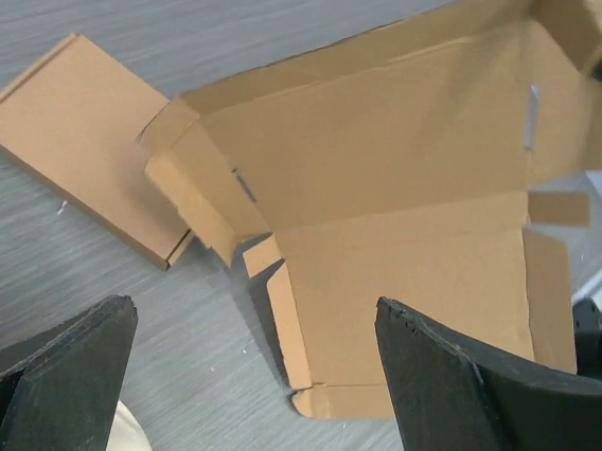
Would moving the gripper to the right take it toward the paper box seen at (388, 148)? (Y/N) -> Y
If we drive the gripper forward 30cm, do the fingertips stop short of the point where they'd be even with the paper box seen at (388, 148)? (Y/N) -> N
